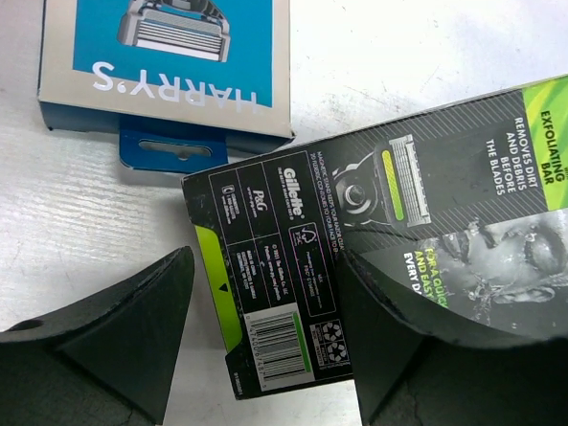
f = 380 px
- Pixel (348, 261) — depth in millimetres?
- Close to 130 mm.
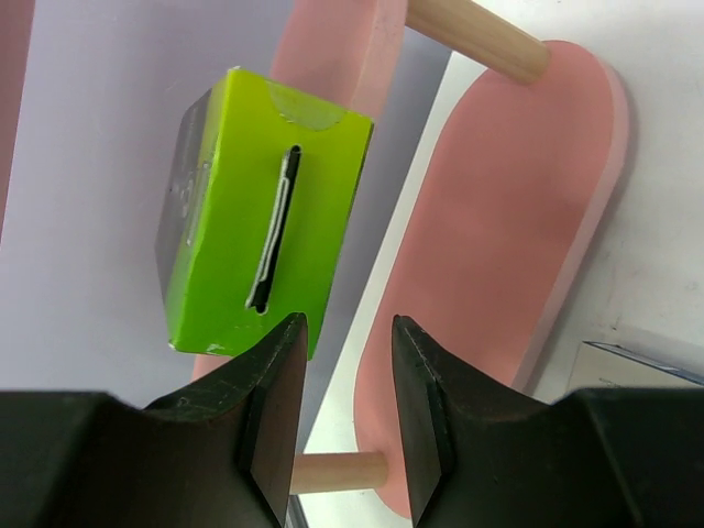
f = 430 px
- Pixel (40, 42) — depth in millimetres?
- Close to 364 mm.
